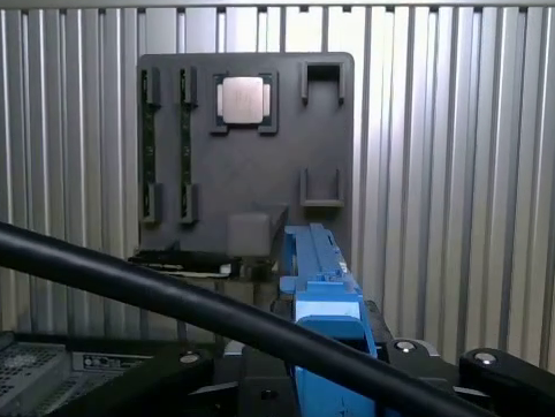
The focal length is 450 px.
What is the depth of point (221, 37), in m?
0.44
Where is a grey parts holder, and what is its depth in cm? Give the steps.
Location: (244, 131)
Opposite edges: (141, 154), (351, 154)
Apparent size = 351 - 141 = 210 px
Real size ≈ 20.0 cm
Depth = focal length * real size / apparent size = 450 * 20.0 / 210 = 42.9 cm
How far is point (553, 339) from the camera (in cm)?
43.2
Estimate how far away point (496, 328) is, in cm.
43.6
